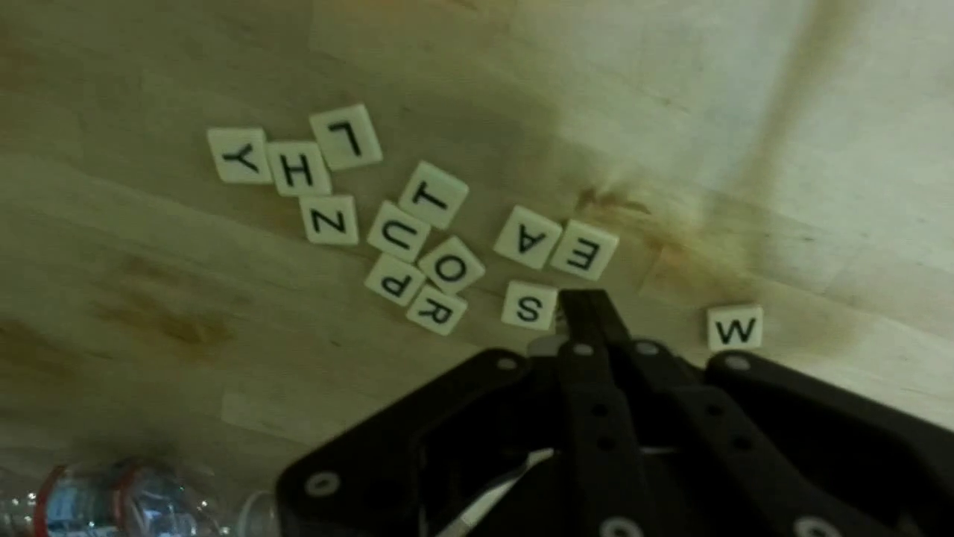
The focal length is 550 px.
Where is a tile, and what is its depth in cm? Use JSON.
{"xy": [343, 127], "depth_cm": 17.5}
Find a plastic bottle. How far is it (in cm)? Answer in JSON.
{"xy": [134, 497], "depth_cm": 24.8}
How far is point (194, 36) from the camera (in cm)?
16.8
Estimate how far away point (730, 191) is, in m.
0.178
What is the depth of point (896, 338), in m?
0.204
